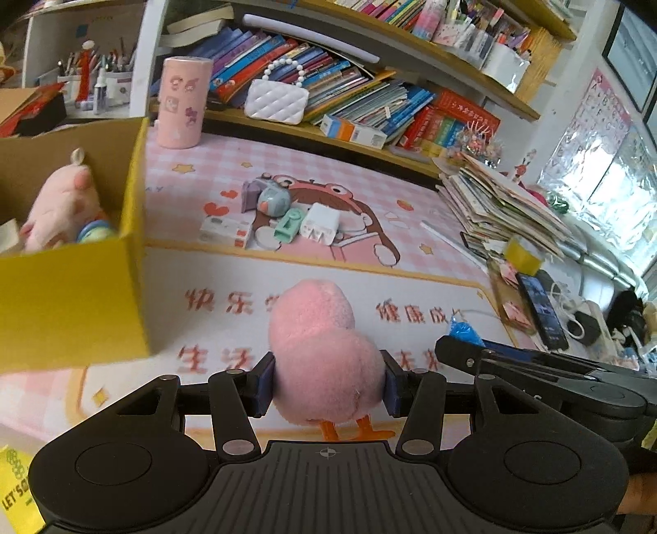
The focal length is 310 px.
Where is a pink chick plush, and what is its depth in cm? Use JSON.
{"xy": [329, 375], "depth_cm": 10.9}
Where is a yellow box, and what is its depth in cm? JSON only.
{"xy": [69, 301], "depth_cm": 13.1}
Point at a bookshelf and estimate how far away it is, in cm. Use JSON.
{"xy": [398, 49], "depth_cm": 59.0}
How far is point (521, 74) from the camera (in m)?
0.510
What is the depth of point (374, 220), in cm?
48.7
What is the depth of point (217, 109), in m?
0.552
